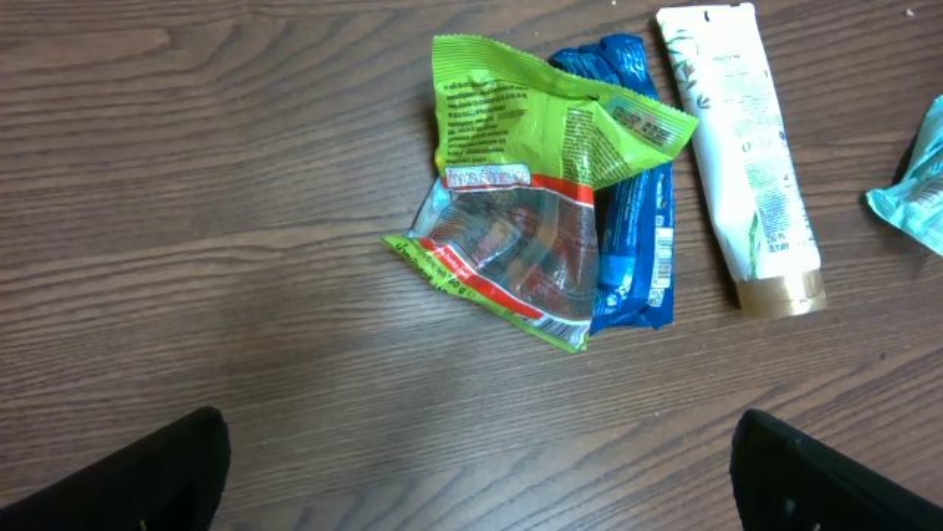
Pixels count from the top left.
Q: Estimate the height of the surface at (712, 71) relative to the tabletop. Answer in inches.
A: around 0.9 inches
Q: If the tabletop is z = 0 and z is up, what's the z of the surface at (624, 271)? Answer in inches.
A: around 1.2 inches
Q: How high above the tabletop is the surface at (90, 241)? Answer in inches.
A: around 0.0 inches
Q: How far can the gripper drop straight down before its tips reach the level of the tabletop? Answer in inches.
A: around 7.8 inches
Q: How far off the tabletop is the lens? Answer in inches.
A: around 11.6 inches
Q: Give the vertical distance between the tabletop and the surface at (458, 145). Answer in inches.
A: around 1.2 inches
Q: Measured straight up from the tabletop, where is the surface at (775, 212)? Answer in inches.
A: around 1.5 inches
